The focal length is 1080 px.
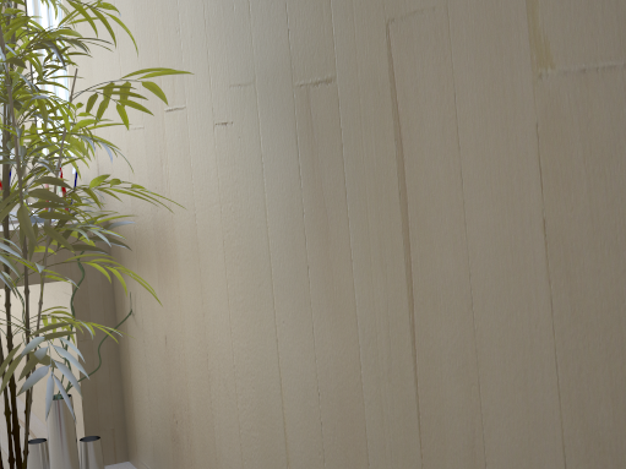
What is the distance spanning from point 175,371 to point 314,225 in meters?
1.03

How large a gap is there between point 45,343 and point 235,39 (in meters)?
1.91

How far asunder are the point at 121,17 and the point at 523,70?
186 centimetres

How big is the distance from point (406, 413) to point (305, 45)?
0.69 metres

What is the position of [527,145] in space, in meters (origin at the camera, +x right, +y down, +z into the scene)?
(0.28, -0.12, 1.45)

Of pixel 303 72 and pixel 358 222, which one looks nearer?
pixel 358 222

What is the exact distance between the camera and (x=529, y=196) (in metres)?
1.46

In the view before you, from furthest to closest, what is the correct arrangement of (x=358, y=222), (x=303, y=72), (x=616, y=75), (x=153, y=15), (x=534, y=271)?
(x=153, y=15)
(x=303, y=72)
(x=358, y=222)
(x=534, y=271)
(x=616, y=75)

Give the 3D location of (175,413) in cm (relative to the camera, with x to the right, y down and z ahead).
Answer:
(-37, 48, 298)

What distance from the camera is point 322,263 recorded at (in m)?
2.05

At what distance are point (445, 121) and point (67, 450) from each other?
1.94m

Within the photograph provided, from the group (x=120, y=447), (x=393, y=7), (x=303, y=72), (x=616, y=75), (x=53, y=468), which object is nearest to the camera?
(x=616, y=75)

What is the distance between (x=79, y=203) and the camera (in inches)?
85.6

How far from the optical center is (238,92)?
2.33 m

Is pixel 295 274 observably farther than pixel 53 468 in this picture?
No

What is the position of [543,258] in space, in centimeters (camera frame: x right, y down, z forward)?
(30, 3, 145)

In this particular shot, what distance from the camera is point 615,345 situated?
1.35m

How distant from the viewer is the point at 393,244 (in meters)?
1.80

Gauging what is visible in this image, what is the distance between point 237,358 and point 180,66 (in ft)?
2.38

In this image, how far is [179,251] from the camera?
9.20 feet

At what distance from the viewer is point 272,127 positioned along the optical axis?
2.18 meters

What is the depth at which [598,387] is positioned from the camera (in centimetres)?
139

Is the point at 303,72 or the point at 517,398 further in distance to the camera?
the point at 303,72
